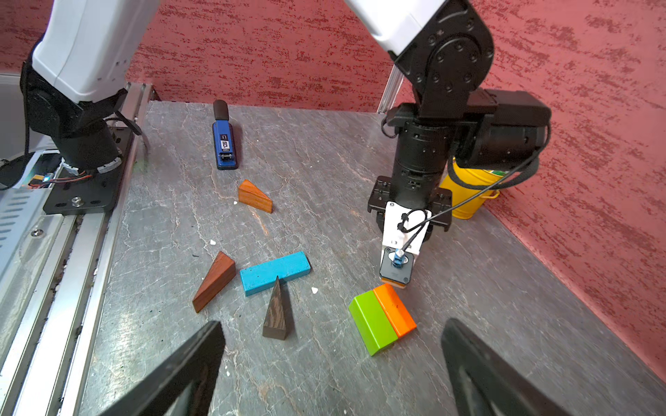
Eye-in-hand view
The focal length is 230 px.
Query: Robot, is the green block at column 378, row 334 under 95 mm from your finger tips? (Y/N)
Result: N
Query: lateral offset of the orange block at column 403, row 324 from the gripper fingers? Use millimetres. No need to be exact. Answer in a sentence.
Result: The sideways correction needed to align the end effector with the orange block at column 403, row 324 is 90 mm right.
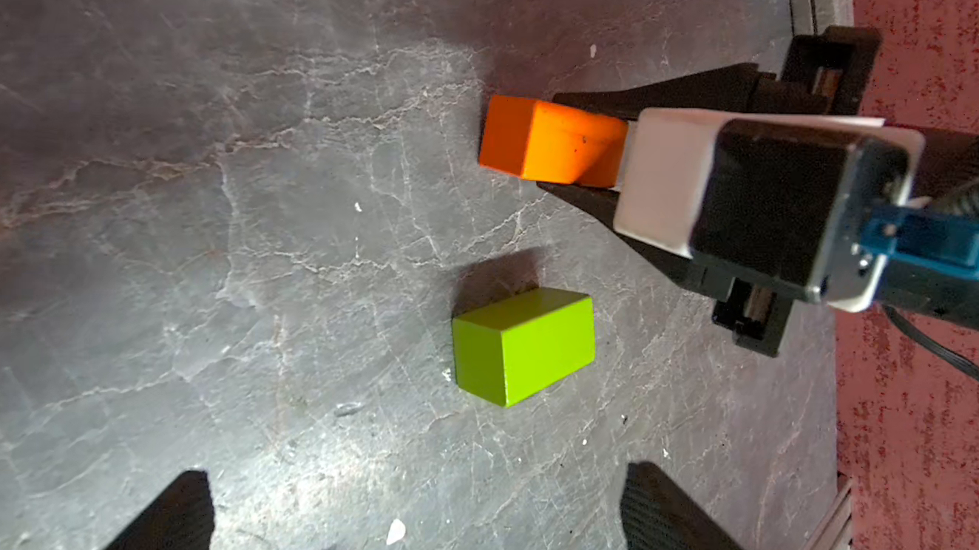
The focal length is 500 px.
Query: Robot, is the orange block at column 544, row 143 under 300 mm from your finger tips? (Y/N)
Result: Y
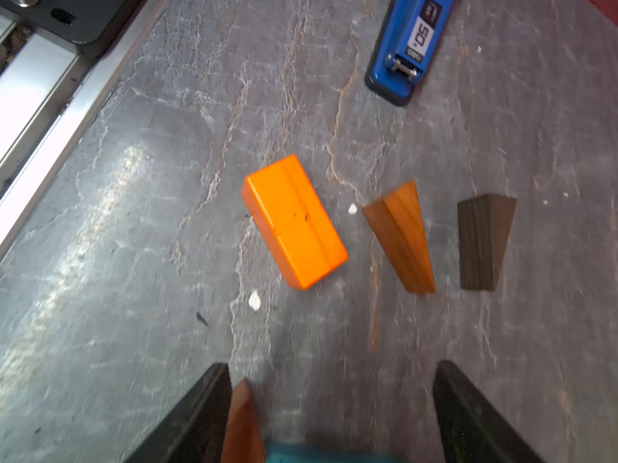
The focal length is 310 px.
Query: Robot, is the small orange block at column 279, row 195 under 200 mm from your finger tips? (Y/N)
Result: Y
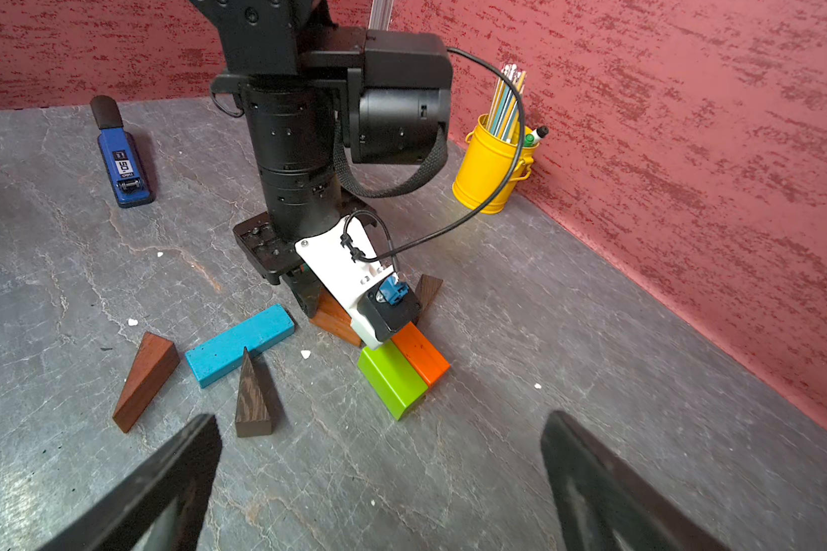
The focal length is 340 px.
Query: Robot, is the green block at column 386, row 368 under 170 mm from your finger tips? (Y/N)
Result: N
